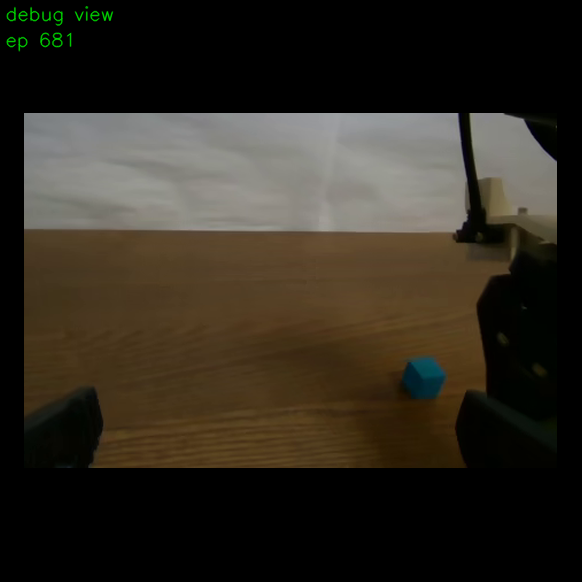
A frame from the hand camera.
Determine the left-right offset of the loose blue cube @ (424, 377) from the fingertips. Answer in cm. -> 12.4 to the right
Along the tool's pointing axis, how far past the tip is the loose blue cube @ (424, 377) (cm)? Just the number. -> 19.8
